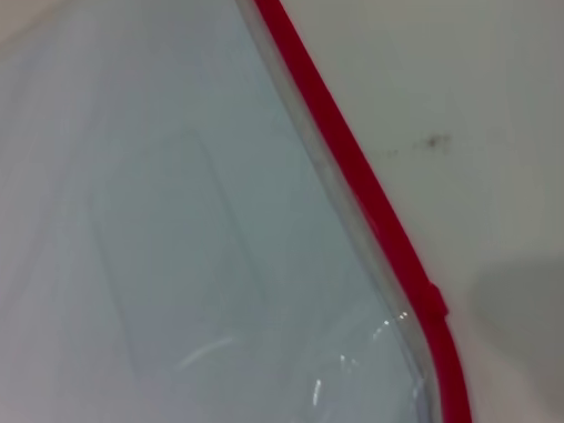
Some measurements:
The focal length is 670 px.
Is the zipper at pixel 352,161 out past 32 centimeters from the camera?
no

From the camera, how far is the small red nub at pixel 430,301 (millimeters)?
approximately 217 millimeters

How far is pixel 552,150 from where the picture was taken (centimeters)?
approximately 21.7 centimeters

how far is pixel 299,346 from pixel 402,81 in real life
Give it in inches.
approximately 4.0 inches

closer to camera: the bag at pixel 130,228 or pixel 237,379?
pixel 237,379

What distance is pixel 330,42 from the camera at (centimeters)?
approximately 26.2 centimeters

